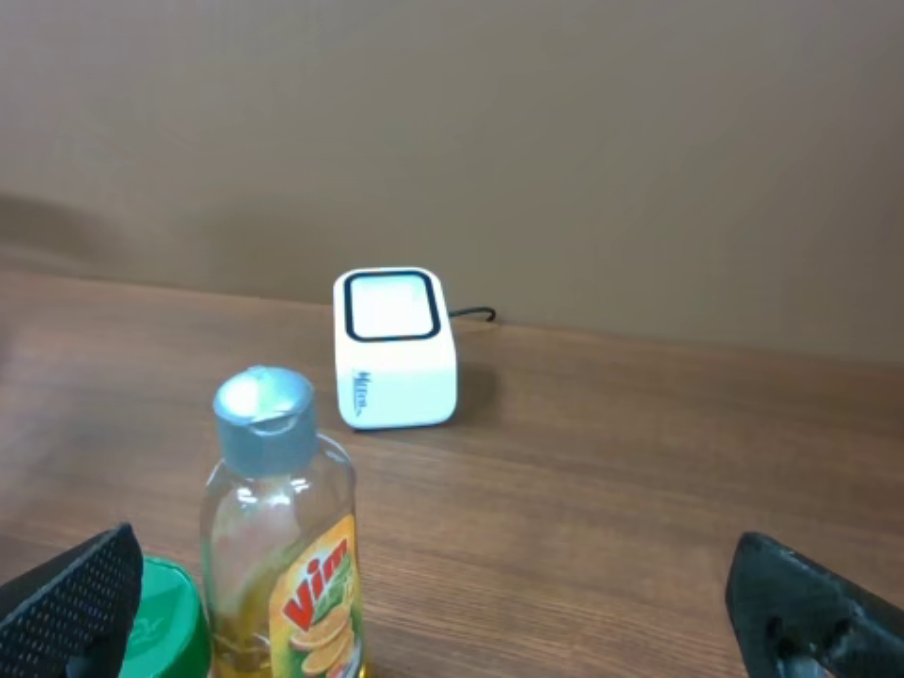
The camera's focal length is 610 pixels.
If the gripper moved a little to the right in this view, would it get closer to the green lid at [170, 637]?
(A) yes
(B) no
B
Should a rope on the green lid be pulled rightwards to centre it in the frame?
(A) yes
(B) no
A
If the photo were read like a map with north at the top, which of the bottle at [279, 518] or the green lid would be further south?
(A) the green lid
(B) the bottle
A
